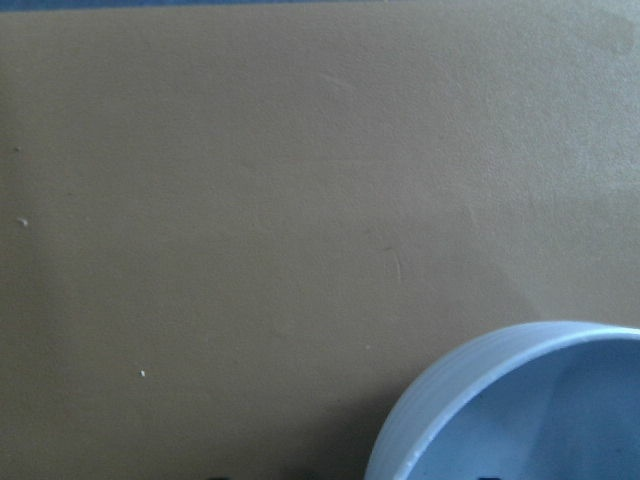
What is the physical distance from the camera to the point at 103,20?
0.477 ft

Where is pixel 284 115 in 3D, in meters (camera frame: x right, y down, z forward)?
(-0.012, -0.044, 0.159)

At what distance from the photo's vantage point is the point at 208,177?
157mm

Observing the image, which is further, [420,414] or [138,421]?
[138,421]

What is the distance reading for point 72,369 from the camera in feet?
0.514

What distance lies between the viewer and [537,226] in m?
0.183

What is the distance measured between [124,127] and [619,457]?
225mm

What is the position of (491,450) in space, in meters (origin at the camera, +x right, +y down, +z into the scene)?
(0.068, 0.083, 0.185)

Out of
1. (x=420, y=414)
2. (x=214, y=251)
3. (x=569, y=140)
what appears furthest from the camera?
(x=569, y=140)

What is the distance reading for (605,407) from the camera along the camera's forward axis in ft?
0.606

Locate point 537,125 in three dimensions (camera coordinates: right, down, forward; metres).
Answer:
(0.083, -0.045, 0.178)

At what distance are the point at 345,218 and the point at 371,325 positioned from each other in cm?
4.2

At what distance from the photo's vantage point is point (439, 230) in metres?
0.175

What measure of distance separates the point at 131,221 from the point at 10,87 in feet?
0.176

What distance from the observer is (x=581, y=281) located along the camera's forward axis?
190mm

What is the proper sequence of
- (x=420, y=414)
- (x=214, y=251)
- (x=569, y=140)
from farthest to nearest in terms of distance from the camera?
(x=569, y=140) → (x=214, y=251) → (x=420, y=414)

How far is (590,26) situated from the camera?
17.7cm

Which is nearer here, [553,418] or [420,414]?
[420,414]

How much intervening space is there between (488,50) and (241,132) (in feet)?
0.312

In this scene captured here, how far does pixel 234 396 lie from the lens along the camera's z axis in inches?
6.64

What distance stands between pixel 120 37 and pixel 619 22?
18.3 cm

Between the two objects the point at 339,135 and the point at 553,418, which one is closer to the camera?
the point at 339,135

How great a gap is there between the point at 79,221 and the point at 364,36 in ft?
0.375
